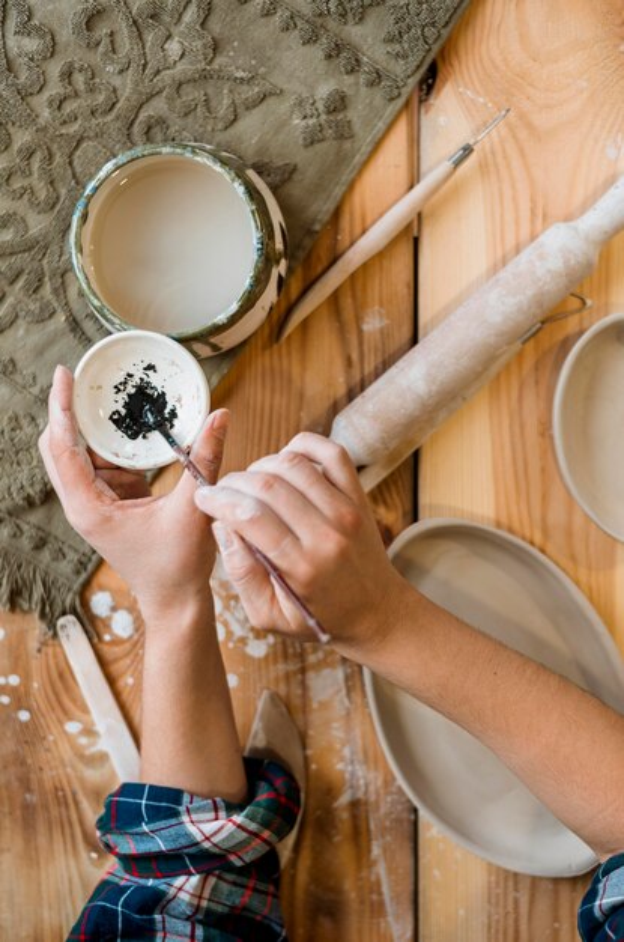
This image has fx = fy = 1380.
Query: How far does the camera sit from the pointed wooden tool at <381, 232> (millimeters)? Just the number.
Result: 800
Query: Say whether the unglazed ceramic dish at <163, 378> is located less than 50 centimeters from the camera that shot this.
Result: No
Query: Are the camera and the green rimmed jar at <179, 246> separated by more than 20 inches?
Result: Yes
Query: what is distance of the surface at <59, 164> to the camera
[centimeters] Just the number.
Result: 81.6
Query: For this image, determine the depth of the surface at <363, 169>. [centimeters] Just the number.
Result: 82.0
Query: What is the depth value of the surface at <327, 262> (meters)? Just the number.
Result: 0.821
